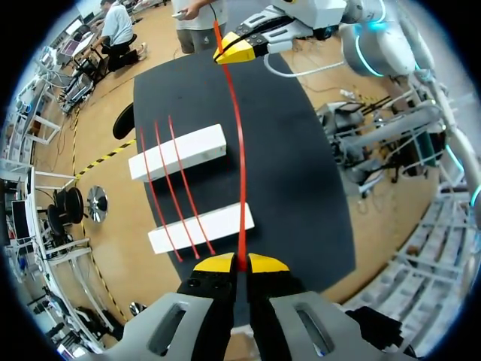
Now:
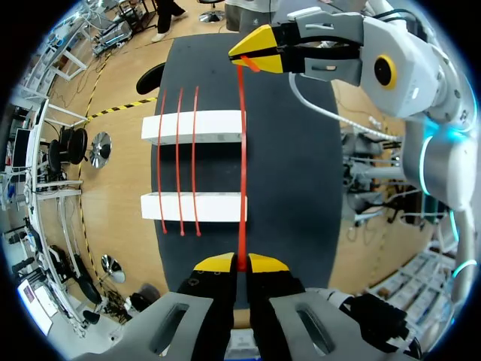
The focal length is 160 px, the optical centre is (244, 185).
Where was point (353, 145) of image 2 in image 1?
[334, 122]
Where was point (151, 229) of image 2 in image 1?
[168, 264]
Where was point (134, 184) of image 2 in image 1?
[139, 227]
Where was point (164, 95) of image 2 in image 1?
[141, 133]
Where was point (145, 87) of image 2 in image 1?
[121, 131]
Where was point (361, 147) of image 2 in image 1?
[341, 122]
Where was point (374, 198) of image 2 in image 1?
[371, 165]
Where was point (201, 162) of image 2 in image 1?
[194, 185]
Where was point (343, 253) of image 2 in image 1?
[360, 227]
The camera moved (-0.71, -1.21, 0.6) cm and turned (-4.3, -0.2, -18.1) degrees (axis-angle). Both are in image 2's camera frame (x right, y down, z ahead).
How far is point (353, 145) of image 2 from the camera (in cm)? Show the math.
Match in image 1: (334, 122)
Lens distortion: too large to triangulate
Depth by eye: about 102.6 cm
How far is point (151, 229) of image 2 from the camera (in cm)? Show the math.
Match in image 1: (168, 264)
Lens distortion: too large to triangulate
Depth by eye: about 120.9 cm
